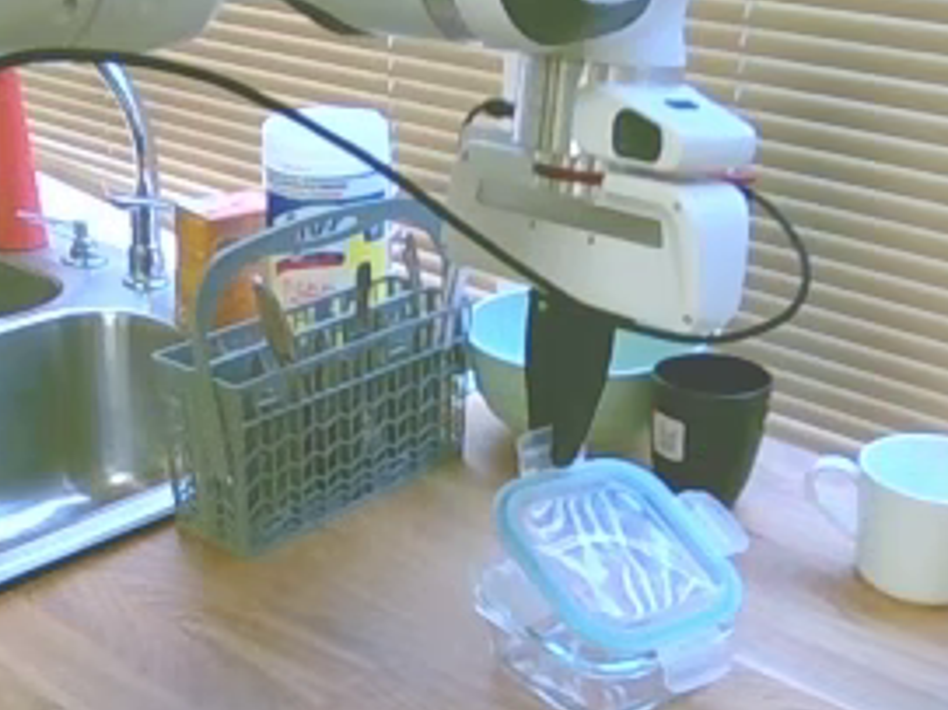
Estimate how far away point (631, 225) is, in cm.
70.4
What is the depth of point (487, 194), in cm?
78.5
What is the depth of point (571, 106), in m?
0.69
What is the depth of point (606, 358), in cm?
76.7
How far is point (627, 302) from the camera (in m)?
0.71
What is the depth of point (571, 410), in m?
0.77
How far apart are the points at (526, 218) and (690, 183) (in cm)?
12.1
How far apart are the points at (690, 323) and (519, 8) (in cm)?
17.7
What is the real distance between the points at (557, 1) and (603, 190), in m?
0.13
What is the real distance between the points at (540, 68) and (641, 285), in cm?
12.1
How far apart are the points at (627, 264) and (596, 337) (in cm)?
5.6
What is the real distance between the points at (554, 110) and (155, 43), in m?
0.28
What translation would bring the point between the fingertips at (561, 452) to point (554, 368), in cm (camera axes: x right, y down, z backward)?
-0.6, -4.6, 2.5
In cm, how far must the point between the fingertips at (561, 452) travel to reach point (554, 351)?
6.2
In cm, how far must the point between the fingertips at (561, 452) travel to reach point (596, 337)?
7.9
